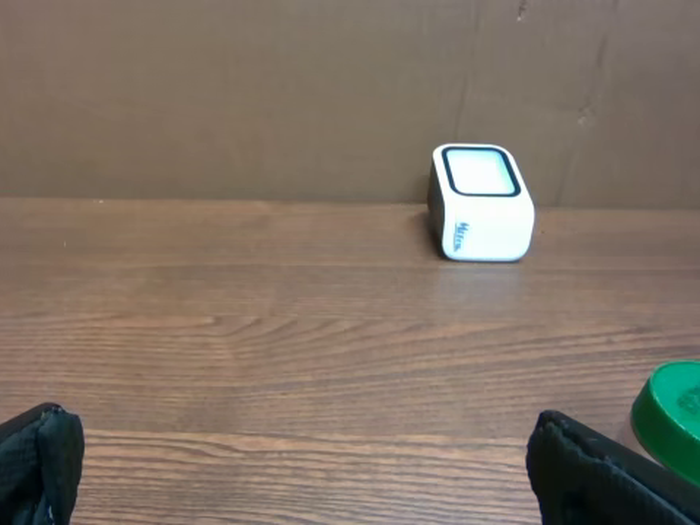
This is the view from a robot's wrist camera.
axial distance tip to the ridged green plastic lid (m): 0.092
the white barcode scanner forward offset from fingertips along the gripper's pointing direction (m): 0.379
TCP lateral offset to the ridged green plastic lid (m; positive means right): 0.182
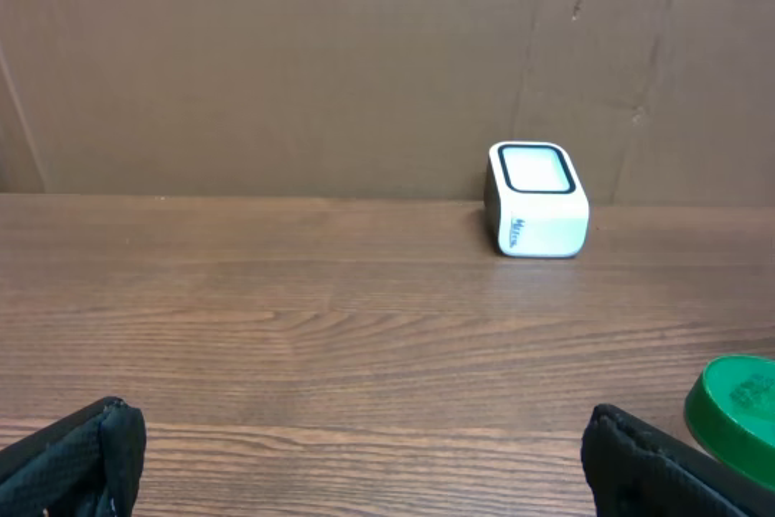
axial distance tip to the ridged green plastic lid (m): 0.092
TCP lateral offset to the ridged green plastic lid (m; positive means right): 0.182
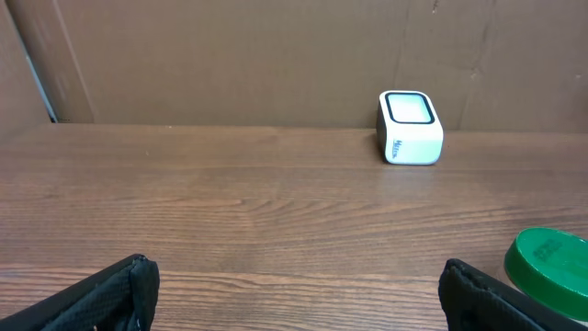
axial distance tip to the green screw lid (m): 0.092
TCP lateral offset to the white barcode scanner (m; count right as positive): 0.181
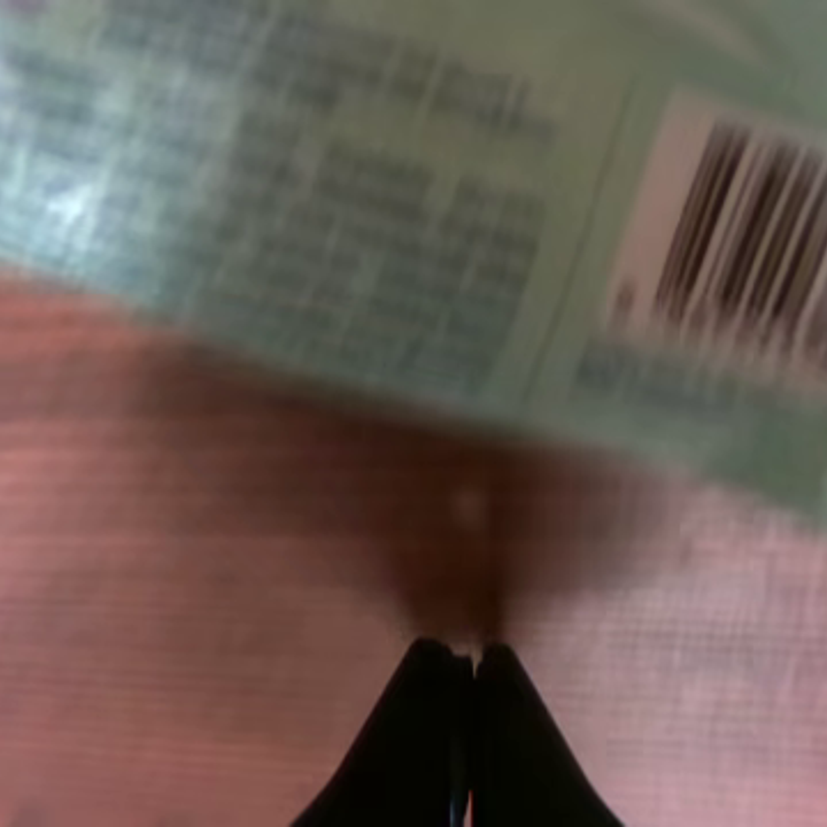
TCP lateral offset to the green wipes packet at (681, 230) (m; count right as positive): 0.021
